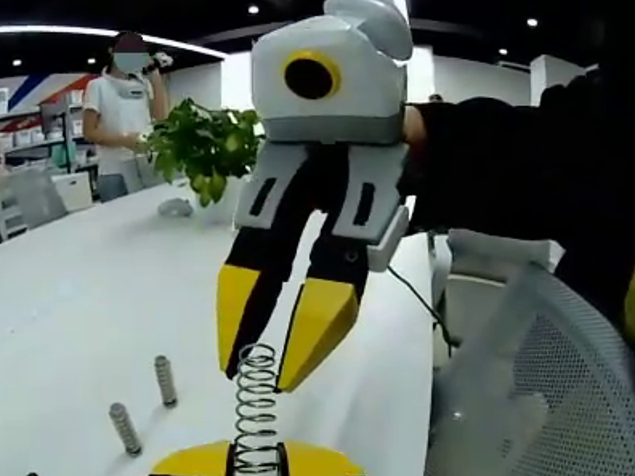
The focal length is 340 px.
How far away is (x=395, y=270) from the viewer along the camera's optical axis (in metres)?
0.64

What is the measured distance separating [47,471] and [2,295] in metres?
0.48

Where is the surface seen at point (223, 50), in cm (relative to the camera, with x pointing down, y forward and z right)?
(-337.2, 519.2, -148.4)

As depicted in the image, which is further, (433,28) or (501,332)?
(433,28)

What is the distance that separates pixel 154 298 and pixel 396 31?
0.49m

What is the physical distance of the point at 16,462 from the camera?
16.3 centimetres

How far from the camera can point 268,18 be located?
167.29 inches

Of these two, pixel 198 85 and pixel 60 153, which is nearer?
pixel 60 153

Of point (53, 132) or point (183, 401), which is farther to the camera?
point (53, 132)

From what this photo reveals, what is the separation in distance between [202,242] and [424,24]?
15.024ft

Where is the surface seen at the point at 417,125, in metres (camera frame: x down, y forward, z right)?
(-0.077, 0.216, 0.069)

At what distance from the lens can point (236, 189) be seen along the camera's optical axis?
85.2cm

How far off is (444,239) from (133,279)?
40.72 inches

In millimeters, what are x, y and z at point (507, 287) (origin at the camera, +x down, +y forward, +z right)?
(43, 311, 199)

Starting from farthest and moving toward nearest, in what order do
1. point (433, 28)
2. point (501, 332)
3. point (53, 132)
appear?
point (433, 28)
point (53, 132)
point (501, 332)

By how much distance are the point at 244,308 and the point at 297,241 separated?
0.05 m

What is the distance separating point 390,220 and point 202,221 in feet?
2.63

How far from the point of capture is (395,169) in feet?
0.54

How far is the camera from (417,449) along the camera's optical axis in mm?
254

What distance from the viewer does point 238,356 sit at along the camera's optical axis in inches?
5.23

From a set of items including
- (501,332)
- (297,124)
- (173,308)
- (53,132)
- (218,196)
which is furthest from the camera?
(53,132)

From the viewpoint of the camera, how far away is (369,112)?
157mm

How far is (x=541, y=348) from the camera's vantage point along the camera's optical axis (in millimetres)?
232
